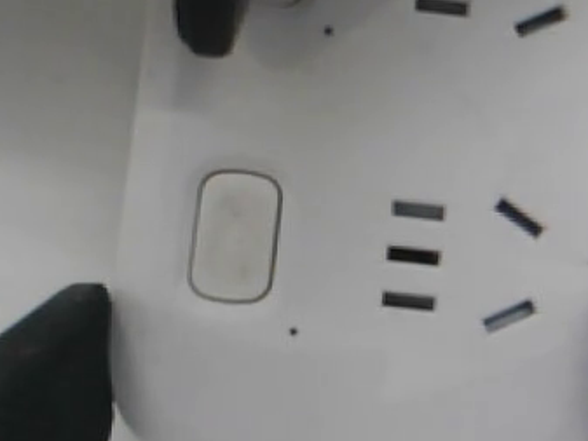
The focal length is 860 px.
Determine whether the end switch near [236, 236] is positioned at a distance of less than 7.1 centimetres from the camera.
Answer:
no
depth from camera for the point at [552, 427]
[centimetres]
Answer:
It's 11.6 centimetres away.
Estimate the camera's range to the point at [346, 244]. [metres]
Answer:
0.114 metres or so.
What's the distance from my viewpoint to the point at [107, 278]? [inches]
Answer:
The depth is 5.7 inches.
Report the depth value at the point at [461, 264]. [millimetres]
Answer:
It's 114 millimetres away.
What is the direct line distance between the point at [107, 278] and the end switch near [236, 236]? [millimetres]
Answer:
Somewhere around 37 millimetres.
